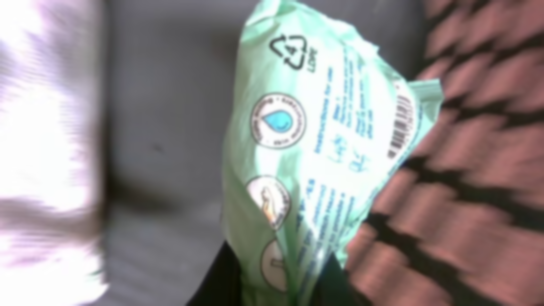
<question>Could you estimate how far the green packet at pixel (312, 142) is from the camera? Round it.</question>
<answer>7cm.</answer>
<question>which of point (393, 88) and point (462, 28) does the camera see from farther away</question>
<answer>Point (462, 28).</answer>
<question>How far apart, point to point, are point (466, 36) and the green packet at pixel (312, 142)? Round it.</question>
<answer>15cm.</answer>
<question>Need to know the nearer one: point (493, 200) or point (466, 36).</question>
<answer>Point (493, 200).</answer>
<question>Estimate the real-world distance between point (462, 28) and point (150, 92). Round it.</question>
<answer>19cm.</answer>
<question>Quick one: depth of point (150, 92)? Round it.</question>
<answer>18cm.</answer>
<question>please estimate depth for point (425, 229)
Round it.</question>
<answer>14cm.</answer>
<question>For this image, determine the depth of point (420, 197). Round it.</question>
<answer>15cm.</answer>
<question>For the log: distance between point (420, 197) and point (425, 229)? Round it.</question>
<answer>2cm.</answer>
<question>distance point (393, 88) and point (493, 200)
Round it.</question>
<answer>8cm.</answer>
